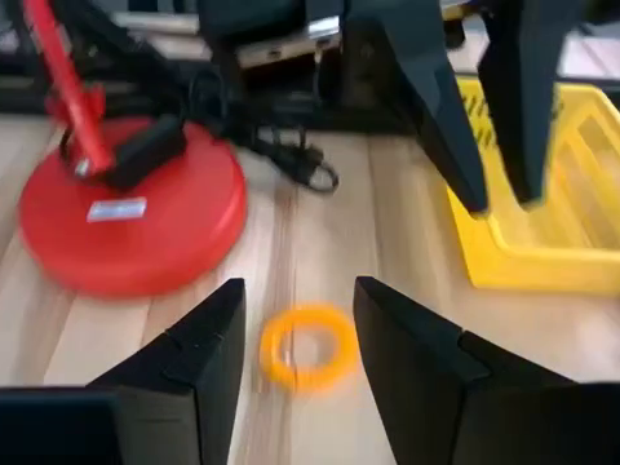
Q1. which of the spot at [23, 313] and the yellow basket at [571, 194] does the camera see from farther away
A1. The yellow basket at [571, 194].

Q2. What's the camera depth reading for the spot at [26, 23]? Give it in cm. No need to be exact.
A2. Approximately 21 centimeters.

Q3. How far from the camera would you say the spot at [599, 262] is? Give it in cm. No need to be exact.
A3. Approximately 22 centimeters.

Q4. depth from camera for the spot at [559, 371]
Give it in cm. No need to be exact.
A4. Approximately 24 centimeters.

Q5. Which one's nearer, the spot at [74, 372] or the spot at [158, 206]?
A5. The spot at [74, 372].

